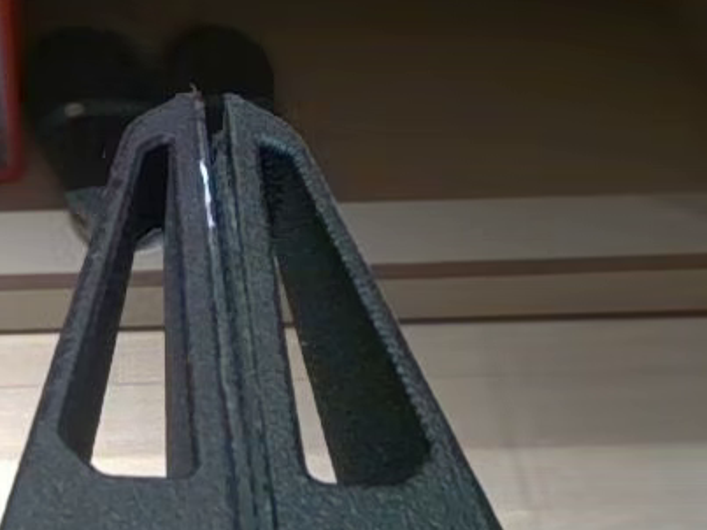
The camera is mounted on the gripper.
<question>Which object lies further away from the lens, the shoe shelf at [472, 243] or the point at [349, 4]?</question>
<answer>the point at [349, 4]</answer>
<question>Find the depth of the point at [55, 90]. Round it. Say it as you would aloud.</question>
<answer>ninety-nine centimetres</answer>
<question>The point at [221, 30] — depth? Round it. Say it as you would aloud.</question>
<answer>one hundred ten centimetres</answer>
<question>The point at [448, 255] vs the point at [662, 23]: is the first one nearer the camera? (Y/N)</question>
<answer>Y</answer>
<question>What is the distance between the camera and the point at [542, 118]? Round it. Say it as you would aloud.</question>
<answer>one hundred ten centimetres</answer>
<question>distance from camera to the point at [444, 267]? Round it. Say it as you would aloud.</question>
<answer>ninety-seven centimetres</answer>
